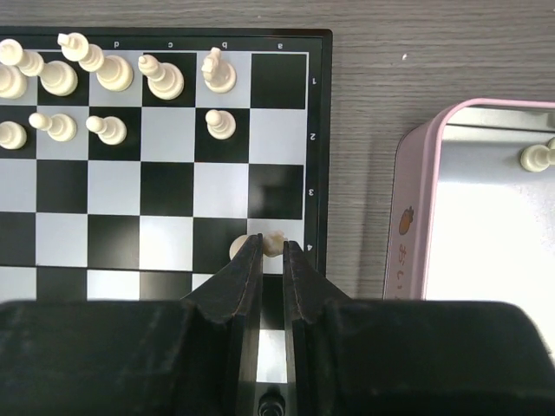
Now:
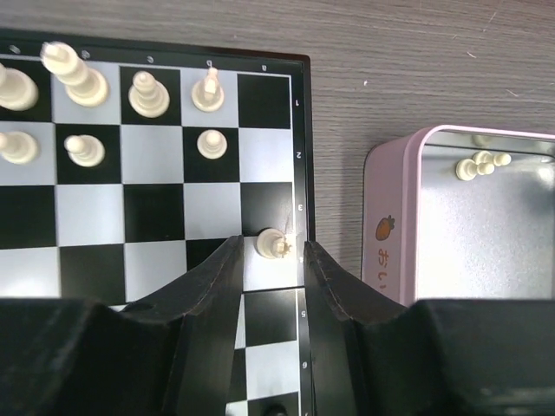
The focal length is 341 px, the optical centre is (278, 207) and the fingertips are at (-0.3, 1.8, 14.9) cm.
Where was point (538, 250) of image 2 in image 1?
out of view
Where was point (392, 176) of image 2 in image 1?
[415, 161]
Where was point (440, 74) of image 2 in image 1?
[510, 40]
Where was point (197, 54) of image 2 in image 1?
[213, 36]
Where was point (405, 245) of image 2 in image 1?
[418, 241]
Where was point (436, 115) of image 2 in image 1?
[499, 91]
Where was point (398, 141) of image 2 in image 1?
[427, 121]
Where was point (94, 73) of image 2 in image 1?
[118, 59]
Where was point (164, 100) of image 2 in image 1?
[177, 83]
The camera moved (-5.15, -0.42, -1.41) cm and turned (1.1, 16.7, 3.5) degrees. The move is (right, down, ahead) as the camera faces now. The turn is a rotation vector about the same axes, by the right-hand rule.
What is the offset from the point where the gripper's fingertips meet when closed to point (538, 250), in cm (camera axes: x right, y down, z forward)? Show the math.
In image 1: out of view, so can't triangulate
Depth by eye: about 27.1 cm
Right of the camera: about 20.9 cm
Down from the camera: about 3.4 cm
Offset = (right, down, depth) - fingertips = (20.9, 3.4, 27.1) - (-0.3, 1.8, 14.9) = (21.2, 1.6, 12.2) cm
Between the fingers? no
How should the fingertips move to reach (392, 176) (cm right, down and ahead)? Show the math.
In image 1: (415, 161)
Lens distortion: small
Without the rotation = (415, 161) rotated by (-1.1, -16.7, -3.5) degrees = (306, 166)
Disparity in x = 306 - 392 = -86 px
Pixels from centre = 306 - 278 = 28 px
Depth = (focal length * move right - pixels from centre * move ahead) / disparity = (341 * (-5.15) - 28 * (-1.41)) / (-86) = (-1756.15 - (-39.48)) / (-86) = -1716.67 / (-86) = 20.0 cm
Right of the camera = (x - centre x) * depth / focal length = (392 - 278) * 20.0 / 341 = 6.7 cm
Down from the camera = (y - centre y) * depth / focal length = (176 - 207) * 20.0 / 341 = -1.8 cm
Offset = (right, down, depth) - fingertips = (6.7, -1.8, 20.0) - (-0.3, 1.8, 14.9) = (7.0, -3.6, 5.1) cm
Between the fingers? no
